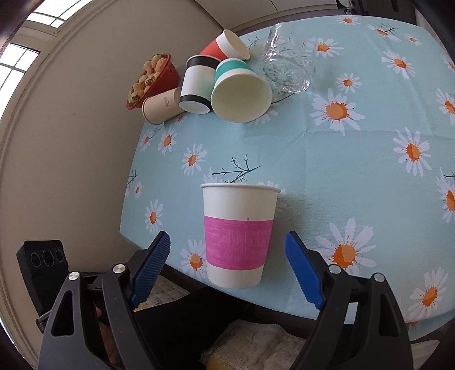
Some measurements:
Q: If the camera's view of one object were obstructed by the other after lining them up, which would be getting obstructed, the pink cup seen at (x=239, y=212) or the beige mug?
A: The beige mug
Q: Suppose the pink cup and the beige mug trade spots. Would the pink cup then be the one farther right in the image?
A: No
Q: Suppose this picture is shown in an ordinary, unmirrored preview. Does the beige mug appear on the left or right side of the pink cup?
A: Left
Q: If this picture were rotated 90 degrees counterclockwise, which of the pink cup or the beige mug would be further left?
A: The beige mug
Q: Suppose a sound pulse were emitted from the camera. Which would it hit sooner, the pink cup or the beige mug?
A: The pink cup
